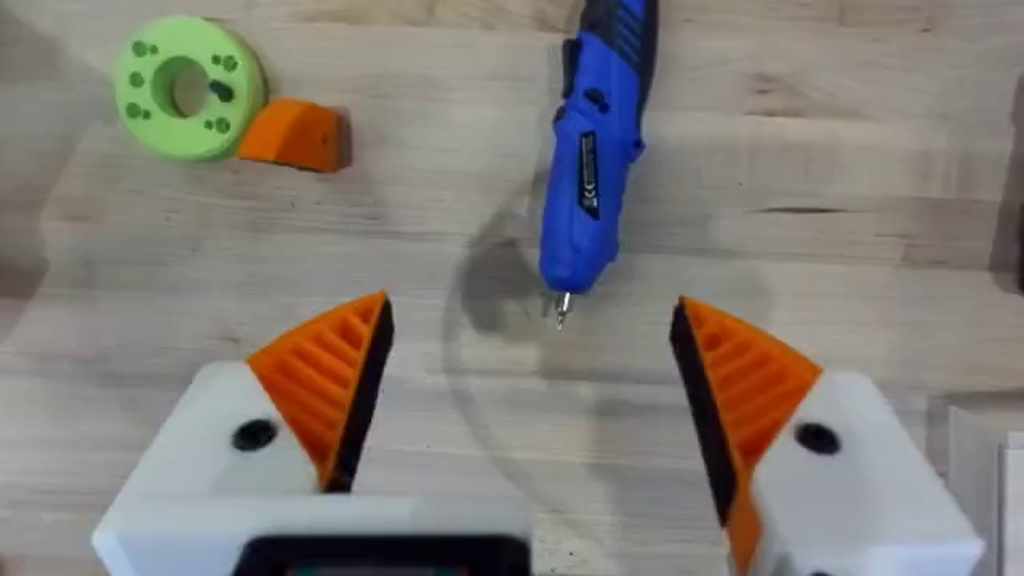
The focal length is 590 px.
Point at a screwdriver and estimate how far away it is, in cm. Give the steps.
Position in the image: (610, 55)
Endpoints: (552, 158), (627, 167)
Size in the image = √((627 − 552)² + (167 − 158)²) = 76 px
Physical size ≈ 4.4 cm
Depth = focal length × physical size ÷ size in the image = 590 × 4.4 ÷ 76 = 34.2 cm
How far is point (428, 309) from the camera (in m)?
0.39
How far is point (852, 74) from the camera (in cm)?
36.7
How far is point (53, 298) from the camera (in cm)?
40.4
